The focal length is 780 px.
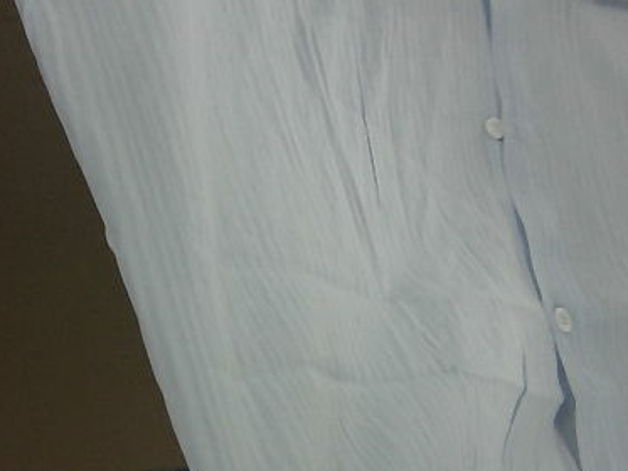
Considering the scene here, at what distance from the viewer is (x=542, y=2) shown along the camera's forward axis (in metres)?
0.416

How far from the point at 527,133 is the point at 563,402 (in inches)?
5.04

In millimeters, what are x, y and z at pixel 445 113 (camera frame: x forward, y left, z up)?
(373, -59, 55)

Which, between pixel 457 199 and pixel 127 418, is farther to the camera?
pixel 457 199

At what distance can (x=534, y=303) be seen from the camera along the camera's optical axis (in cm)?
35.8

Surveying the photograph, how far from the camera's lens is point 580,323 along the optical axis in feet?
1.202

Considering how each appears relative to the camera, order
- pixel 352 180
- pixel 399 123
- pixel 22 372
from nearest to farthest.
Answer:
pixel 22 372, pixel 352 180, pixel 399 123

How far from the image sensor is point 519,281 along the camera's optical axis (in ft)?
1.179

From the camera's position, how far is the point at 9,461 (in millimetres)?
293

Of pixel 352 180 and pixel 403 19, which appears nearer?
pixel 352 180

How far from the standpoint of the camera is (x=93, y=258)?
0.318m

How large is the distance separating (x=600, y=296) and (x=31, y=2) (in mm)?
278

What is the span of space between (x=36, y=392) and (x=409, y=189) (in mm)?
180

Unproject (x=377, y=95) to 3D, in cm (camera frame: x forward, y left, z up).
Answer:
(35.7, -2.8, 6.2)

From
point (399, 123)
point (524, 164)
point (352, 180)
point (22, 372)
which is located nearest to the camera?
point (22, 372)

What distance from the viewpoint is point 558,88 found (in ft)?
1.333

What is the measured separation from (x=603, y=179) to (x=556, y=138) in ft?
0.101

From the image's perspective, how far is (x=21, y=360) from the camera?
30.1 centimetres

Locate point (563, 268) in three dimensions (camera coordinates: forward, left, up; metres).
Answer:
(0.373, -0.114, -0.016)

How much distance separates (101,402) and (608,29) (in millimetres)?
316

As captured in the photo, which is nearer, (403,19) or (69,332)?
(69,332)

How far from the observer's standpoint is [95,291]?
31.6 cm

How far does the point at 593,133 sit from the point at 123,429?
0.267m
